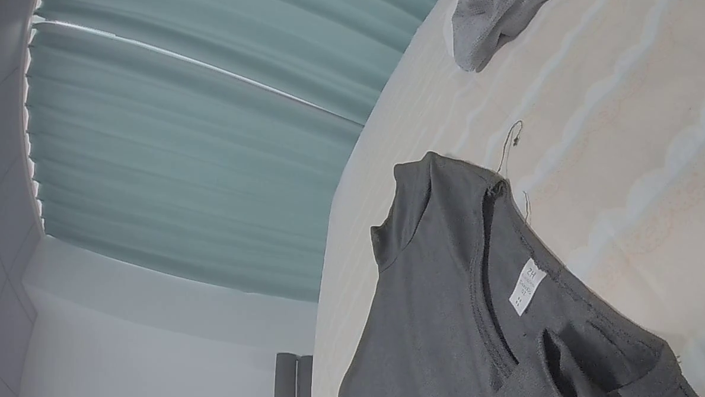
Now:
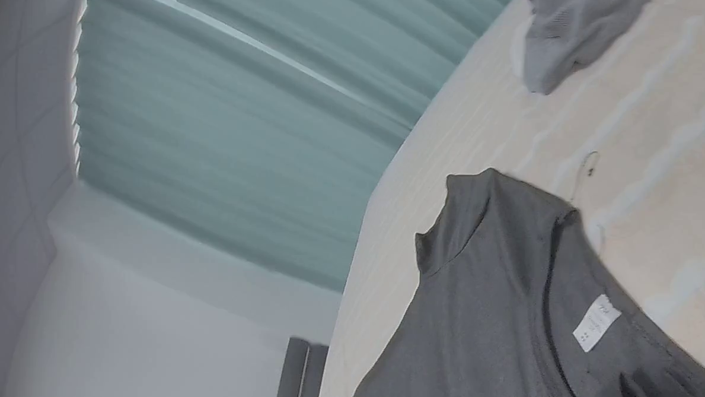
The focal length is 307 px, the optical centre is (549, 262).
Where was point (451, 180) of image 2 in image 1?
[398, 169]
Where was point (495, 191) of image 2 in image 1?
[434, 174]
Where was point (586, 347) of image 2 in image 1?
[520, 311]
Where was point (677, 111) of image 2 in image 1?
[591, 69]
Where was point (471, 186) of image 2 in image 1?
[415, 173]
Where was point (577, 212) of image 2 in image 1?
[506, 182]
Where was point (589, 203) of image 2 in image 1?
[515, 172]
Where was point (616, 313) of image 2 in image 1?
[543, 274]
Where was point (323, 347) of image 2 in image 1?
[308, 357]
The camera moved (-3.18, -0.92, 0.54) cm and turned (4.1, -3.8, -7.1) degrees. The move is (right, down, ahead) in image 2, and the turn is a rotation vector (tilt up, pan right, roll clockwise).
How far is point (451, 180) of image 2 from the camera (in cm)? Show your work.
Same point in image 1: (398, 169)
Lens distortion: too large to triangulate
Depth by eye ≈ 42.4 cm
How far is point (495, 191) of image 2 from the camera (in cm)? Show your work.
Same point in image 1: (434, 174)
Lens distortion: too large to triangulate
Depth by eye ≈ 30.9 cm
